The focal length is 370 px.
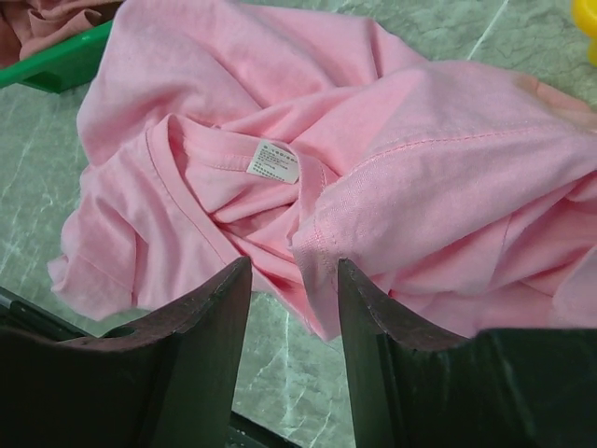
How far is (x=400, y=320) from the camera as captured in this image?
8.3cm

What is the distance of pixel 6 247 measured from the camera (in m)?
0.451

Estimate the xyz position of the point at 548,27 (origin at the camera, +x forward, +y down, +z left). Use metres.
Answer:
(0.210, -0.113, -0.141)

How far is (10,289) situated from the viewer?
440 millimetres

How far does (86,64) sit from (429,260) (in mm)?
370

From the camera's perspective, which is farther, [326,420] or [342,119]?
[326,420]

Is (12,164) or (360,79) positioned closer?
(360,79)

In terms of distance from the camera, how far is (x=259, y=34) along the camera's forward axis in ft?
0.817

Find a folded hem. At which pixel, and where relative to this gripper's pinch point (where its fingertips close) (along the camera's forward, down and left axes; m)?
(317,246), offset (0.007, -0.008, -0.010)

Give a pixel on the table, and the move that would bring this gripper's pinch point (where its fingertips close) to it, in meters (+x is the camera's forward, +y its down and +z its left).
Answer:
[284, 364], offset (0.119, 0.086, 0.010)

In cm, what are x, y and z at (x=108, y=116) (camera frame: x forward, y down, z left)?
(28.8, -8.4, 15.6)

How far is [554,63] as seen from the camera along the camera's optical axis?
20.7 cm

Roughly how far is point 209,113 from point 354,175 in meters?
0.138

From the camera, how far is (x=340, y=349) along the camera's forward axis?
0.250 m

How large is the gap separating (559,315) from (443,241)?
0.221 ft

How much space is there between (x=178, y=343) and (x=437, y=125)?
0.137 metres

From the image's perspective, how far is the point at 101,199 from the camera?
27.4 centimetres

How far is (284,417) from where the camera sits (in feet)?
0.869

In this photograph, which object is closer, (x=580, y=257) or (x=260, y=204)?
(x=580, y=257)
